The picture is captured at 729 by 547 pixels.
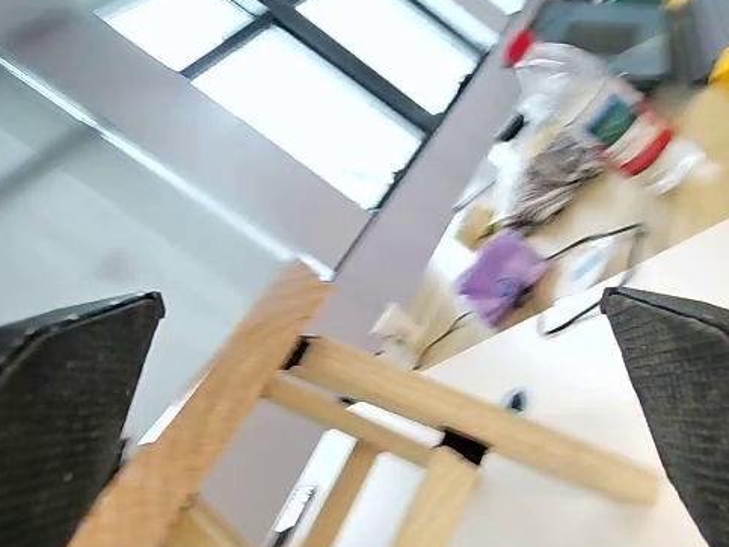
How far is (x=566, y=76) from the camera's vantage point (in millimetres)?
447

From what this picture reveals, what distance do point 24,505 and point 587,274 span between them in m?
0.519

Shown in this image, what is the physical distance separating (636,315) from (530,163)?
31.34 inches

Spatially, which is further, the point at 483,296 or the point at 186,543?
the point at 483,296

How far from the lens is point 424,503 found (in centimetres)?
22.7

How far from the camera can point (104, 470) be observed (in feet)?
0.255

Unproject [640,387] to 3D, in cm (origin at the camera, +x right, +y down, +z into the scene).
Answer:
(5.2, 2.1, 8.4)

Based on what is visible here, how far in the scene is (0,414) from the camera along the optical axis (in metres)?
0.056

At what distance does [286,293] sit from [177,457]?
0.249 feet

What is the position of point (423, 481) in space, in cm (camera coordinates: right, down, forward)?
(3.0, 10.6, 23.2)

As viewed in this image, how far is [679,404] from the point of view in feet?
0.238

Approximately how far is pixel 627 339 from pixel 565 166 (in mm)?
713

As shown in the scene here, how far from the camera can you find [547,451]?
9.71 inches

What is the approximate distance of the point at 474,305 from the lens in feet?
2.078

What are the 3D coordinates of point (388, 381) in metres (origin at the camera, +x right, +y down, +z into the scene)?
(0.013, 0.057, 0.240)

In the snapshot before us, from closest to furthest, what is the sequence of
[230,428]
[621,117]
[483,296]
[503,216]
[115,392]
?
[115,392] < [230,428] < [621,117] < [483,296] < [503,216]

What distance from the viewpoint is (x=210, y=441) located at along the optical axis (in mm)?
174

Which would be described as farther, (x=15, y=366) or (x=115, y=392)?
(x=115, y=392)

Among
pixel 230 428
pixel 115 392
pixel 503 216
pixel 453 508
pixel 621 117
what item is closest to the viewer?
pixel 115 392

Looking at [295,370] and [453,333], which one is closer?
[295,370]

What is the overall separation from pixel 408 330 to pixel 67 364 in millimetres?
927

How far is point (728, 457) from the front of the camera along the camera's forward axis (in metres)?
0.063
